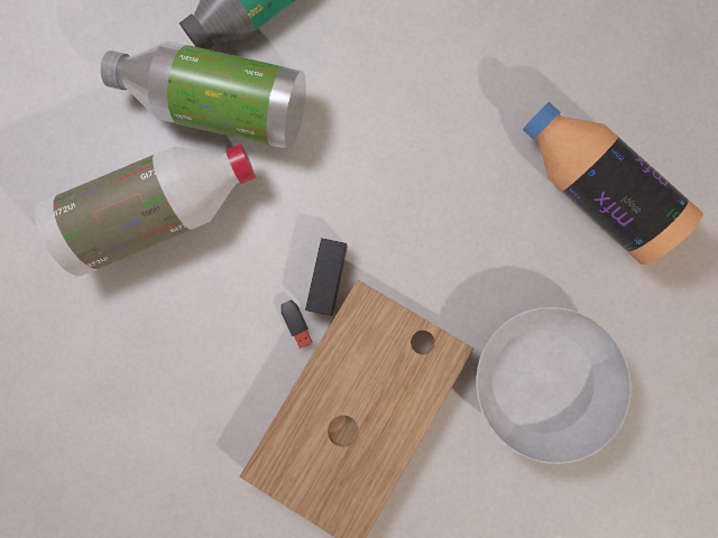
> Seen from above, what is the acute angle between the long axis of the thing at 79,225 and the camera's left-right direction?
~23 degrees
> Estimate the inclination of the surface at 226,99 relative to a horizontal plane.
~26 degrees
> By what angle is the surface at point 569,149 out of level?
~42 degrees
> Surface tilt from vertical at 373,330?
~90 degrees
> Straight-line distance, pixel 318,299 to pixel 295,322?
~3 cm
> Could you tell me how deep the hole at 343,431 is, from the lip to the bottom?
~1 cm
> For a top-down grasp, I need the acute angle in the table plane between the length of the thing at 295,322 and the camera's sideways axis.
~65 degrees
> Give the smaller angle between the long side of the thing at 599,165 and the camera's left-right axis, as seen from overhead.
~45 degrees
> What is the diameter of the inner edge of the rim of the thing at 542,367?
~12 cm
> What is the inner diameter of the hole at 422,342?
~2 cm
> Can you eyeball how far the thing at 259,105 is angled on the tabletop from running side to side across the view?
~13 degrees
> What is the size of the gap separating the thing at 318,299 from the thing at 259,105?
~8 cm
